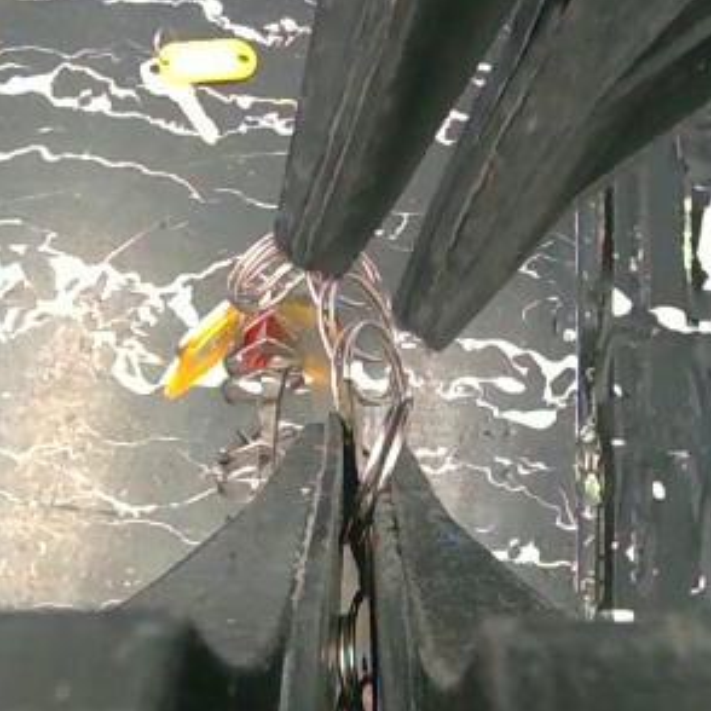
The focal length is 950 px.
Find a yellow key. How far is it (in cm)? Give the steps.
Location: (206, 61)
Edge pixels: (158, 61), (255, 61)
Apparent span = 255 - 158 = 97 px
Physical span: about 4.8 cm
Depth = focal length * physical span / apparent span = 950 * 4.8 / 97 = 47.0 cm
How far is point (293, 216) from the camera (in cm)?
12.2
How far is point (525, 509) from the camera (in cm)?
43.2
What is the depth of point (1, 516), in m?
0.383
